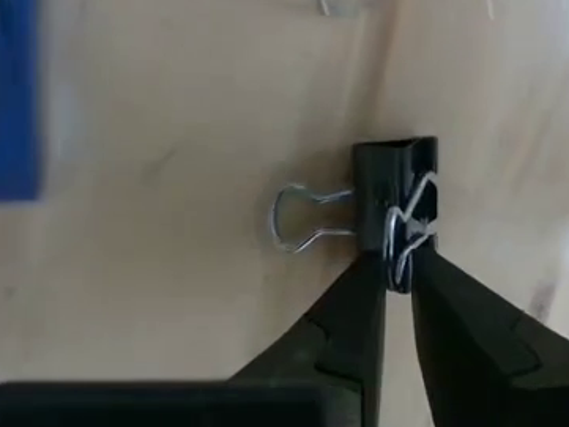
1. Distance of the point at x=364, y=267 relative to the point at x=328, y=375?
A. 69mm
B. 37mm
B. 37mm
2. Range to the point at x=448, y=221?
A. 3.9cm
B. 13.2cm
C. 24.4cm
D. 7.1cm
B. 13.2cm
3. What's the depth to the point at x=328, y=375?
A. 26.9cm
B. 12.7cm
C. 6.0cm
C. 6.0cm
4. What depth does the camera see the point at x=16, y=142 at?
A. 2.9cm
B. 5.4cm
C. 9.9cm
C. 9.9cm
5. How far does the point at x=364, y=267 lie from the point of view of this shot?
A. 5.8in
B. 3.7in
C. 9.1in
B. 3.7in
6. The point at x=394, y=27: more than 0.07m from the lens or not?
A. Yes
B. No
A. Yes
